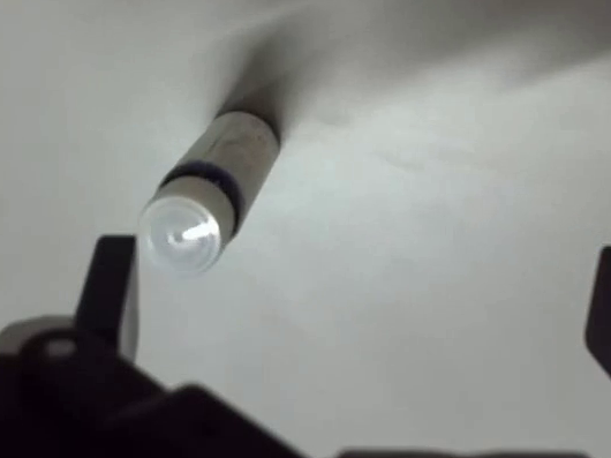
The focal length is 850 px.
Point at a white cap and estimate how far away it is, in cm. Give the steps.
Position in the image: (188, 220)
Opposite edges: (161, 268), (210, 182)
Size in the image = sqrt((210 - 161)^2 + (268 - 182)^2) = 99 px
Physical size ≈ 2.4 cm
Distance = focal length * physical size / size in the image = 850 * 2.4 / 99 = 20.6 cm
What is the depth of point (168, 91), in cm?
27.3
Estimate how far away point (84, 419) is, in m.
0.100
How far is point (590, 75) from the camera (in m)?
0.241
